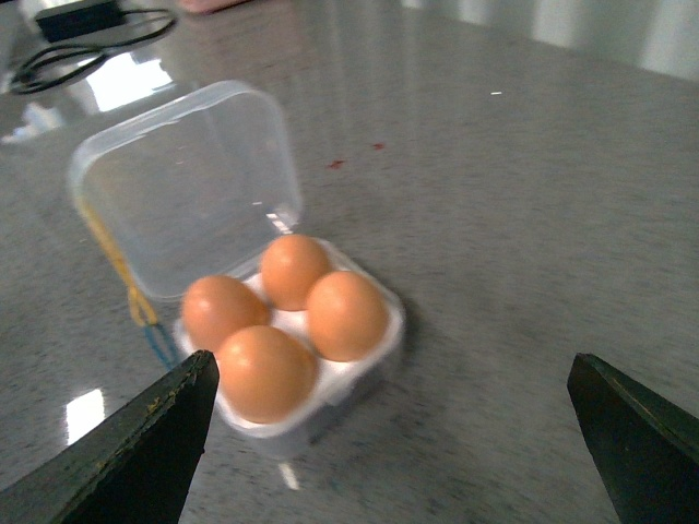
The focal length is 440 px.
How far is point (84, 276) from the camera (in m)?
0.343
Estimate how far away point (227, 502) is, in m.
0.203
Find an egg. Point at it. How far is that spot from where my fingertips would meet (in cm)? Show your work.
Where the fingertips would meet: at (384, 365), depth: about 10.0 cm
Egg: at (268, 370), depth: about 17.9 cm
Ahead = object depth - fingertip depth = 17.9 - 10.0 = 7.9 cm
Right of the fingertips: about -4.2 cm
Down from the fingertips: about 2.0 cm
Total distance = sqrt(ahead^2 + right^2 + down^2) = sqrt(7.9^2 + (-4.2)^2 + 2.0^2) = 9.2 cm
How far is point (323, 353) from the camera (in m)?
0.206
